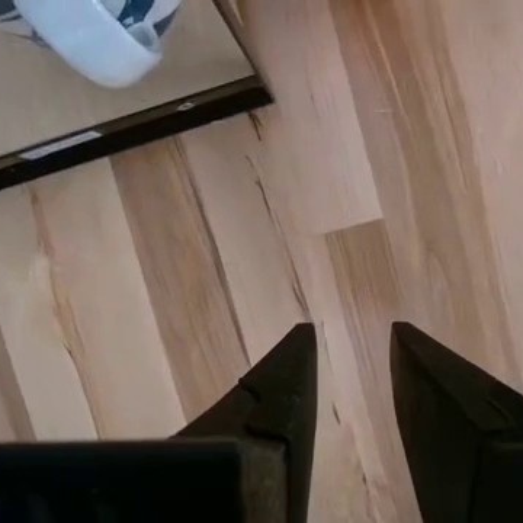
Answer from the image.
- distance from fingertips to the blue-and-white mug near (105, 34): 9.8 centimetres.
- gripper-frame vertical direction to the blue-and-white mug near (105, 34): Up.
